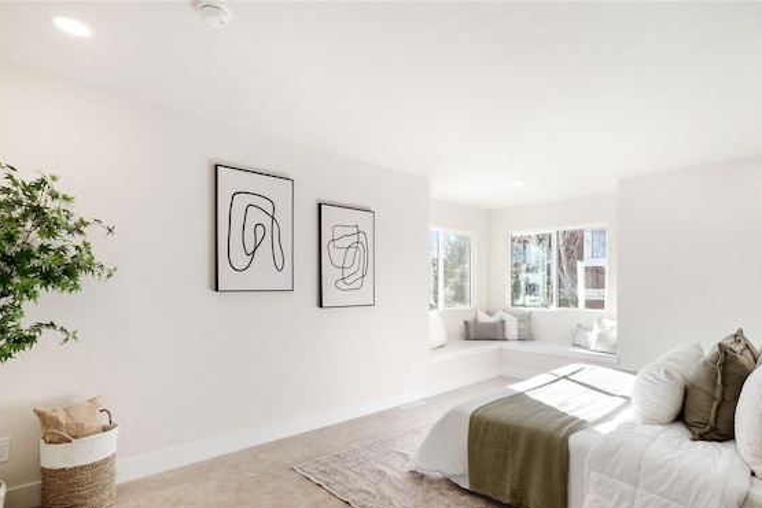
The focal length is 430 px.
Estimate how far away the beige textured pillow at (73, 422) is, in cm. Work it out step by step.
Opposite edges: (39, 424), (104, 412)
Actual span ~ 34.9 cm
Span in pixels = sqrt((104 - 39)**2 + (424 - 412)**2) = 66 px
Depth = focal length * actual span / span in pixels = 430 * 34.9 / 66 = 227.4 cm
